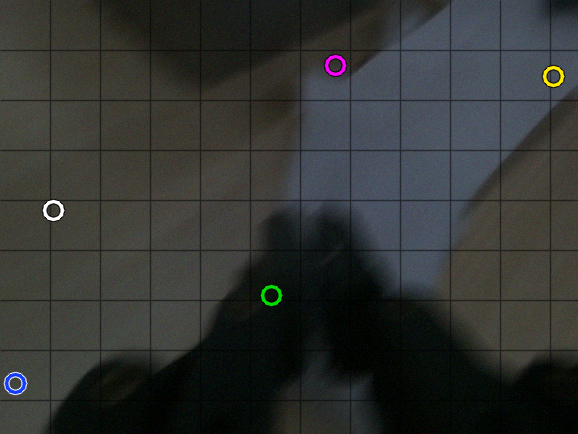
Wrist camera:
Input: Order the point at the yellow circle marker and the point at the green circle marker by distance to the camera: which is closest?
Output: point at the green circle marker
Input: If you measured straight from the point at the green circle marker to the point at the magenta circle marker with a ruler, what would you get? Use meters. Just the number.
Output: 0.18
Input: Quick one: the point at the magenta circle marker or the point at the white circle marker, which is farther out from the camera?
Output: point at the magenta circle marker
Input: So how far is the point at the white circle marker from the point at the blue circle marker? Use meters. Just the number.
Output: 0.06
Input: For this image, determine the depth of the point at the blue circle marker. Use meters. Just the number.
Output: 0.11
